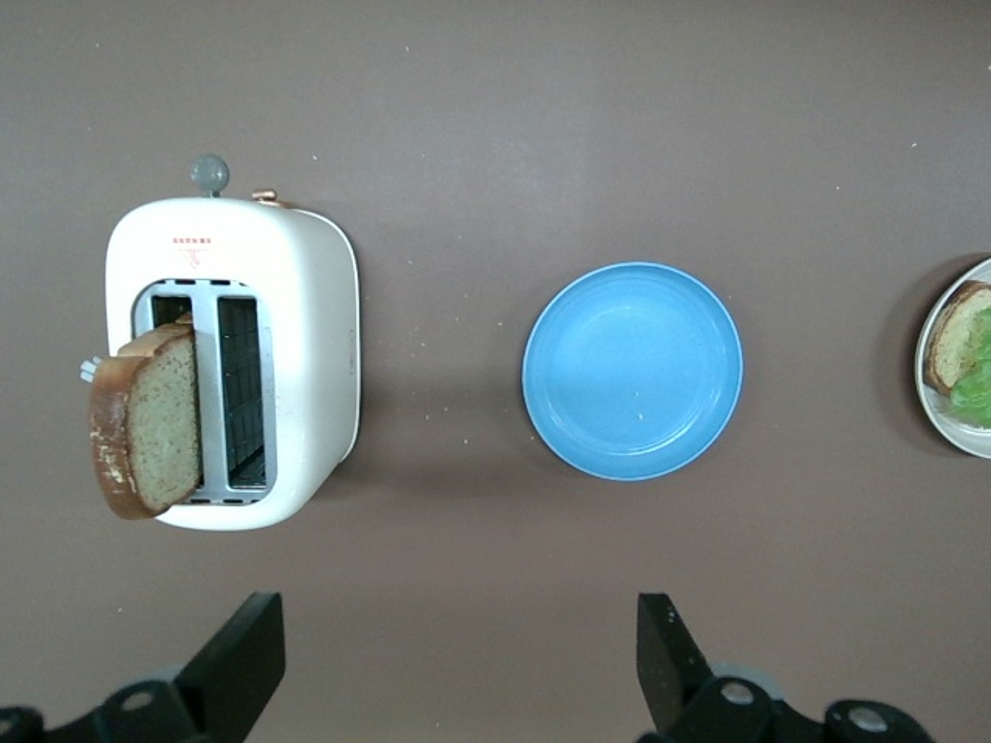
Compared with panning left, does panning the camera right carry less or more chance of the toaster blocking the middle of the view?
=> Less
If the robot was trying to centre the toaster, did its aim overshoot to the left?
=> No
